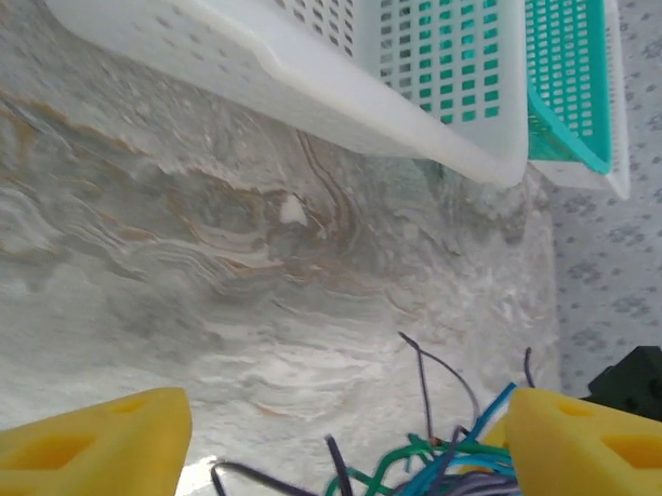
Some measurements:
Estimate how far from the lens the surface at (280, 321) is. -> About 0.239 m.
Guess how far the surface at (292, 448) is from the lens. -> About 0.240 m.
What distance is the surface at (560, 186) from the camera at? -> About 0.740 m.
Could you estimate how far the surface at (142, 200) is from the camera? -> About 0.184 m.
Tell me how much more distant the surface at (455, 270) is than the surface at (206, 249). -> About 0.200 m.
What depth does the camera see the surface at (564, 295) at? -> About 0.731 m.
